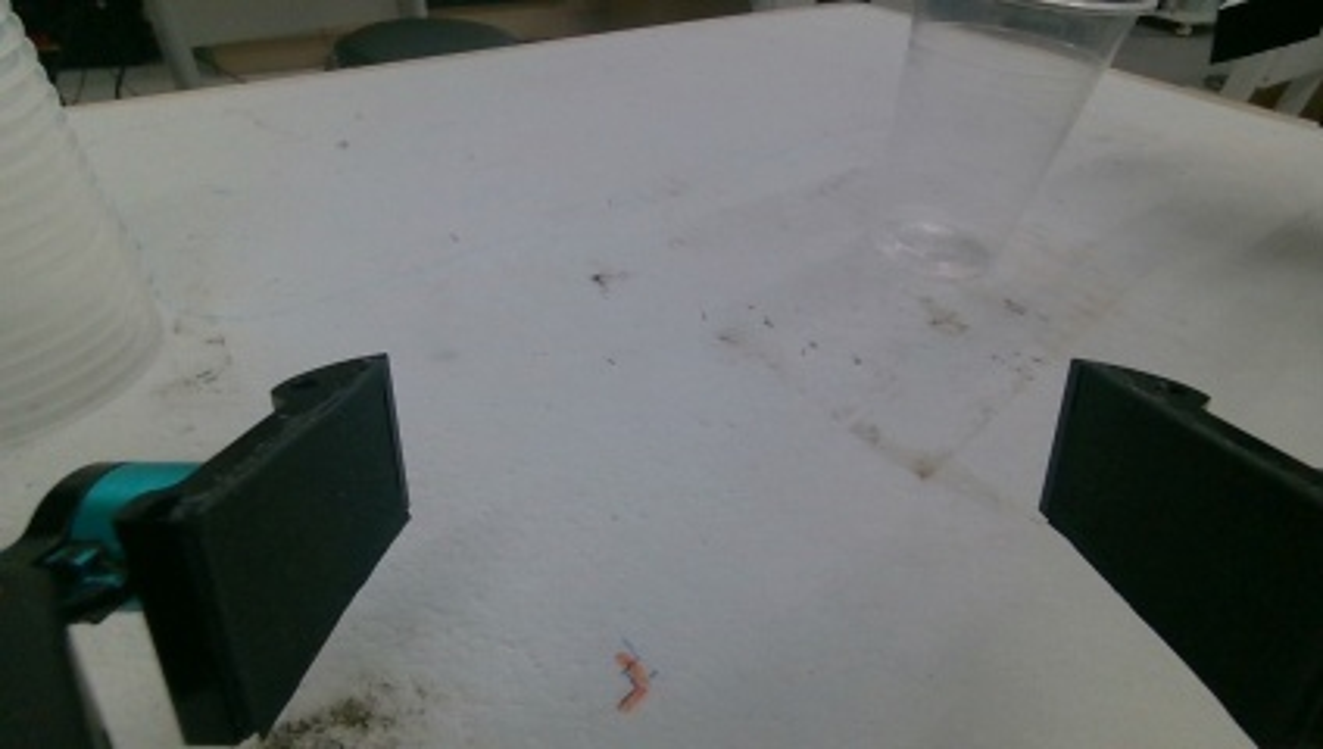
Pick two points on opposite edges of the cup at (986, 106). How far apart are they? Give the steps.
Physical span ≈ 6.0 cm
Opposite edges: (906, 56), (1057, 151)
Span in the image = √((1057 − 906)² + (151 − 56)²) = 178 px
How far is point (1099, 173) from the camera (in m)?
0.35
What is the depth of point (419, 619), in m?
0.13
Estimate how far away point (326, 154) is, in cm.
29.0
